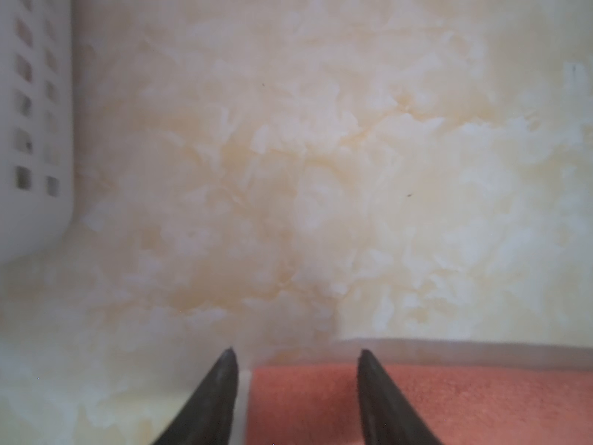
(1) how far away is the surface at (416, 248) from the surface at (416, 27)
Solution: 9.7 centimetres.
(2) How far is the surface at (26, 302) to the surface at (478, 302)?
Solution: 19.9 centimetres.
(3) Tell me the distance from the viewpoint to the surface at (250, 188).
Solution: 11.2 centimetres.
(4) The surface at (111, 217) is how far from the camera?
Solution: 10.8 centimetres.
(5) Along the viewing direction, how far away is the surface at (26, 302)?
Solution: 10.6 centimetres.
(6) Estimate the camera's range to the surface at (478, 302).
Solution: 11.5 centimetres.
